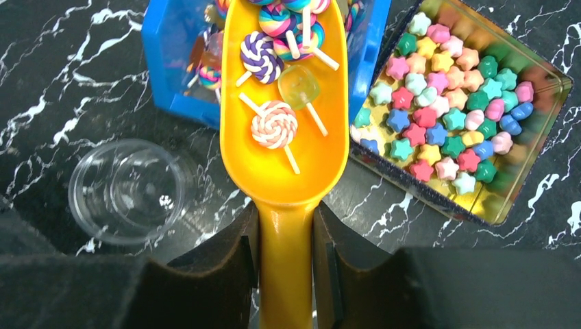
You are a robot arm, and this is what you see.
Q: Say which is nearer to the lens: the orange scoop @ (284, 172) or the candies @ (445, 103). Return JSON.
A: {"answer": "orange scoop"}
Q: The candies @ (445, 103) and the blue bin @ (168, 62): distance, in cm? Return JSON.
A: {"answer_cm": 26.6}
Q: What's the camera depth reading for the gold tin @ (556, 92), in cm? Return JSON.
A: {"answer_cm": 29.7}
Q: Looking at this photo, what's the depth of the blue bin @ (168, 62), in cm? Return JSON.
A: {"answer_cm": 21.2}
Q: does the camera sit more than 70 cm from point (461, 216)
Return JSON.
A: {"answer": false}
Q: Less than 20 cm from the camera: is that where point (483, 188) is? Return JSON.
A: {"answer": false}
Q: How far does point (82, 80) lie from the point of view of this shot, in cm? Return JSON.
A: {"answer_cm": 28.6}
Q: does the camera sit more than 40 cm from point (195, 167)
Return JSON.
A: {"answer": false}
